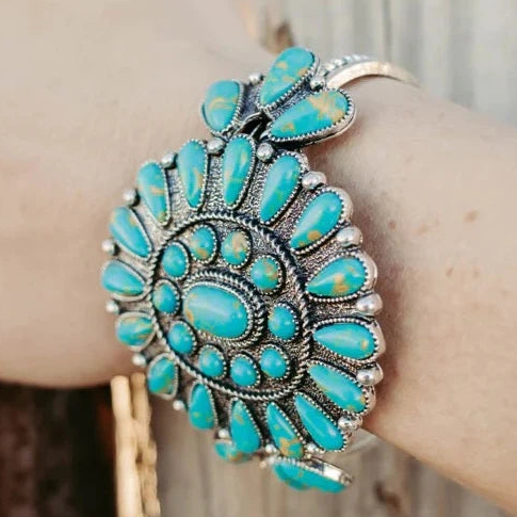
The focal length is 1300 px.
[INFO] the surface at (127,14)-the turquoise cuff bracelet closer to camera: The turquoise cuff bracelet.
[INFO] the turquoise stone at (310,115) camera depth: 9 in.
[INFO] the surface at (509,458) → the turquoise stone at (310,115) length: 3 in.
[INFO] distance camera to the surface at (509,458): 8 in.
[INFO] the center turquoise stone at (216,310) depth from viewpoint: 9 in.
